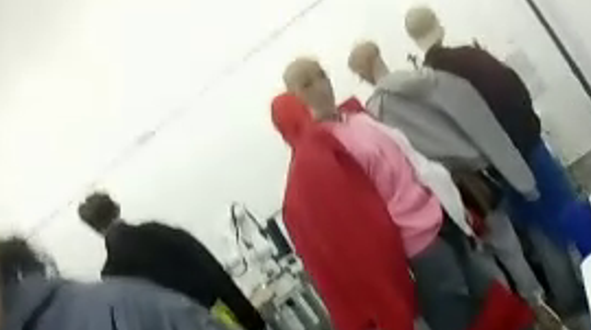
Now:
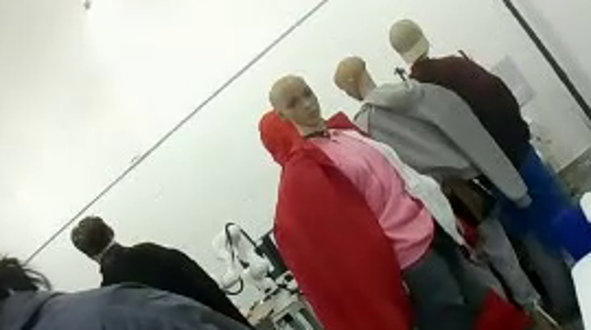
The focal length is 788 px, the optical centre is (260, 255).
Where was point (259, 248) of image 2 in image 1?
[264, 229]
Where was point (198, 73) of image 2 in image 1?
[210, 52]
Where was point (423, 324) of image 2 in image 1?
[427, 313]
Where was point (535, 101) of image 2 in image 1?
[547, 95]
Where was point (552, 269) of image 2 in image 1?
[557, 263]
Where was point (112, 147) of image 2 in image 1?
[121, 123]
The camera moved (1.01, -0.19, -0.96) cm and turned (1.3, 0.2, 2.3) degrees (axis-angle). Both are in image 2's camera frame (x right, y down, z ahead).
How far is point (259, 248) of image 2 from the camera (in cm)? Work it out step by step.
In image 1: (264, 229)
Lens distortion: small
Without the rotation = (264, 229) rotated by (-1.3, -0.2, -2.3) degrees = (261, 247)
Parallax in x = 261 - 259 = 2 px, too small to triangulate
Depth by eye: about 505.5 cm
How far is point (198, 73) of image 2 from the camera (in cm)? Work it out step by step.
In image 1: (210, 52)
Lens distortion: small
Without the rotation = (210, 52) rotated by (-1.3, -0.2, -2.3) degrees = (200, 73)
Parallax in x = 200 - 198 = 2 px, too small to triangulate
Depth by eye: about 511.9 cm
